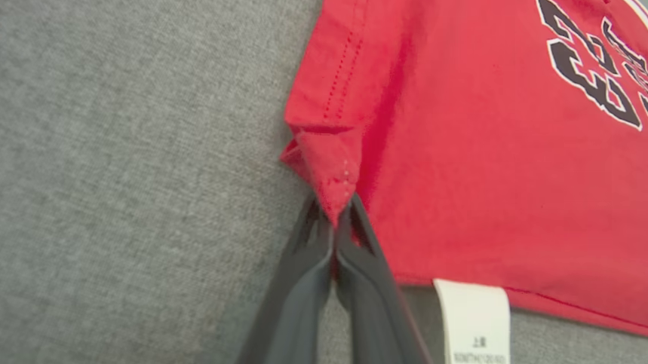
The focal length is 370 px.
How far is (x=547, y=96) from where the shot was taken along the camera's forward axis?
180mm

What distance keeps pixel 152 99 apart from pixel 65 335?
56 mm

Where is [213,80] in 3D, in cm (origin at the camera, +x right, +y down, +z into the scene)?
(-3.0, -2.8, 10.1)

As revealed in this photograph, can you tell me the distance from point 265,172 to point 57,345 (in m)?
0.06

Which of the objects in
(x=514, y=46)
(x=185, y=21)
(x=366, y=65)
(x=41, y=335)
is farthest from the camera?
(x=514, y=46)

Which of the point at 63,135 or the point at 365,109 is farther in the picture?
the point at 365,109

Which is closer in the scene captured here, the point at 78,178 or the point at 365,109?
the point at 78,178

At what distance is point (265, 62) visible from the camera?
0.11 metres

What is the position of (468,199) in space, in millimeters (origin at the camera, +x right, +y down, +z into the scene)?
(51, 6, 130)

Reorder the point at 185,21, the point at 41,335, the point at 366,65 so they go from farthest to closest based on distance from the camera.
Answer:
1. the point at 366,65
2. the point at 185,21
3. the point at 41,335

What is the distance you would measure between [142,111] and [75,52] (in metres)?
0.02

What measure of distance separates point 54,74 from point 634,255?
223 millimetres

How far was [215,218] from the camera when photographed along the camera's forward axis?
0.09 metres

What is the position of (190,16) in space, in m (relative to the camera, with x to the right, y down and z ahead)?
(-0.038, -0.048, 0.105)

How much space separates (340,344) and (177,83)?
8.0cm

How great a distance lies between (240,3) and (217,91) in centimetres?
3.4

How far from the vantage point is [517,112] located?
16.3cm

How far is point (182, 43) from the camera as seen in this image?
0.10 m

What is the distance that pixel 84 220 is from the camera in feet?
0.26

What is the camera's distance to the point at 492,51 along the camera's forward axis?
17.2 centimetres

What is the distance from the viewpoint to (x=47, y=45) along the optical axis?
0.09 metres

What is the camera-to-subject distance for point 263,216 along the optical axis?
9.6cm
